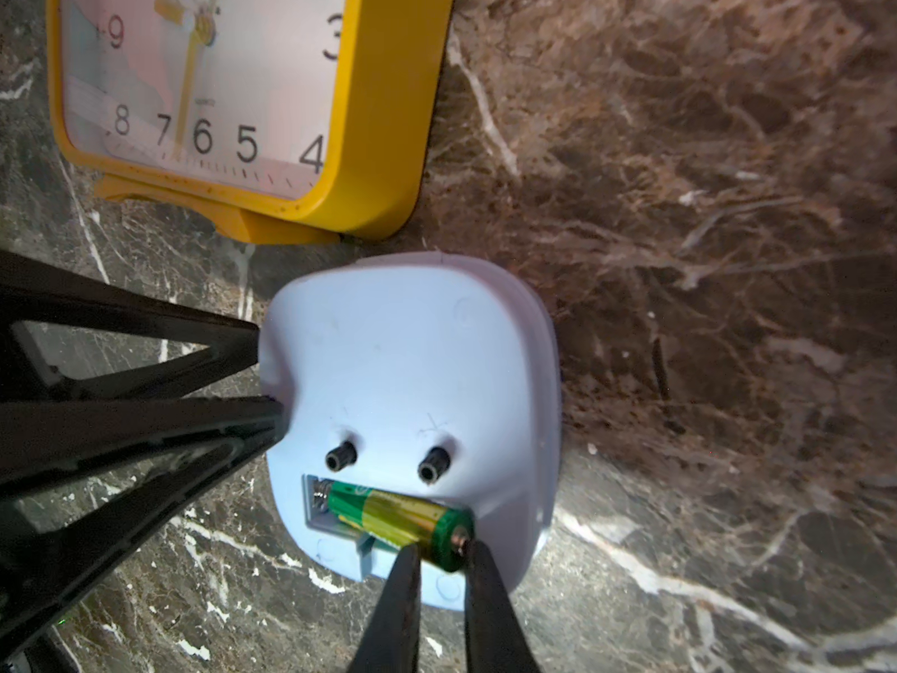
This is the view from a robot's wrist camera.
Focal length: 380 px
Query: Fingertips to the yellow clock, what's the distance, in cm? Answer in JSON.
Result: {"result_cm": 14.0}
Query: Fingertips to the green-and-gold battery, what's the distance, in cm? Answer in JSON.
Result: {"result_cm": 1.4}
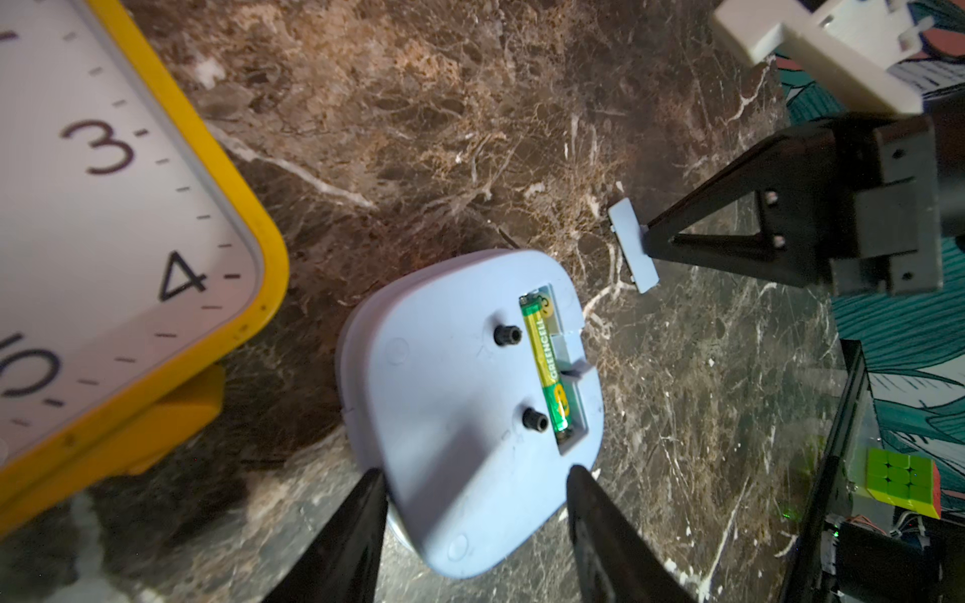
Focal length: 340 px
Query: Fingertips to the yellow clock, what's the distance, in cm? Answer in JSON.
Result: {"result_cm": 9.5}
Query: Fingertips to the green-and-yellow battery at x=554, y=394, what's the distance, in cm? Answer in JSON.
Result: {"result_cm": 4.4}
